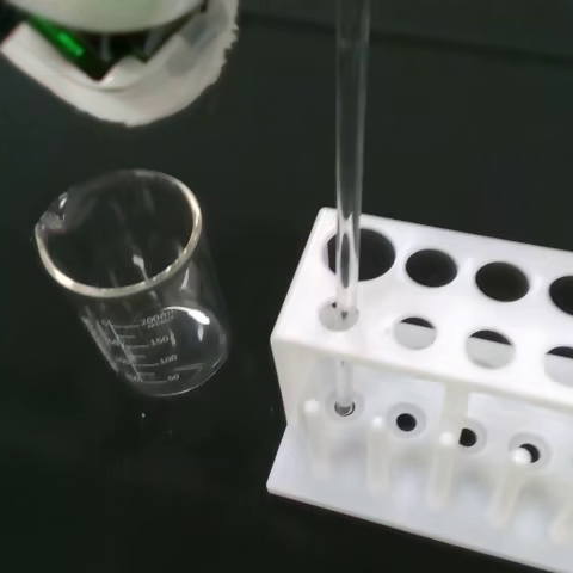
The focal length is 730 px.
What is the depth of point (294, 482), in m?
0.333
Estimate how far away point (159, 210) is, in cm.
32.9
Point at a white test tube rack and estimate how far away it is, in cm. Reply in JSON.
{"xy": [496, 394], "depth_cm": 26.8}
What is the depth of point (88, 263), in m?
0.335
